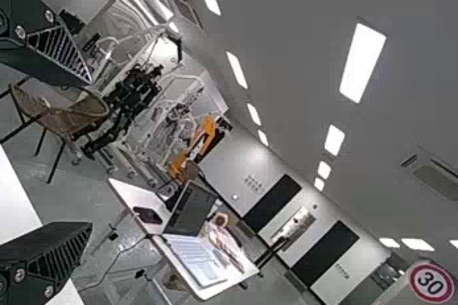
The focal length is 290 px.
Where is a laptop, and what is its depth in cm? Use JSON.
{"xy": [192, 250], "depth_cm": 119.5}
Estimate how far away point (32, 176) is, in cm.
217.3
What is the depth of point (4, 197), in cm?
48.3
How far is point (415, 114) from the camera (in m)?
2.871
